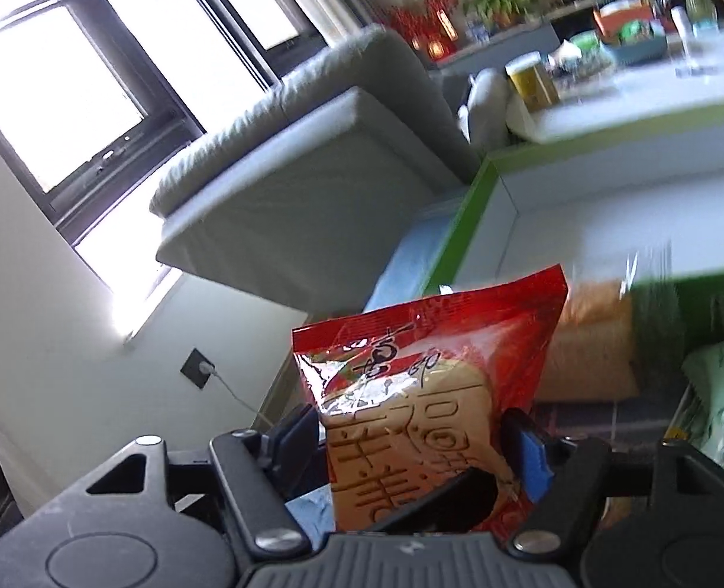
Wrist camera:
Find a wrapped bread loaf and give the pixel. <592, 341>
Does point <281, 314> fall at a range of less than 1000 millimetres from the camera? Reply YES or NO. NO
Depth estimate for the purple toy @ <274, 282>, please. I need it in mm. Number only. Not in view
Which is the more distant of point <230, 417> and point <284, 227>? point <230, 417>
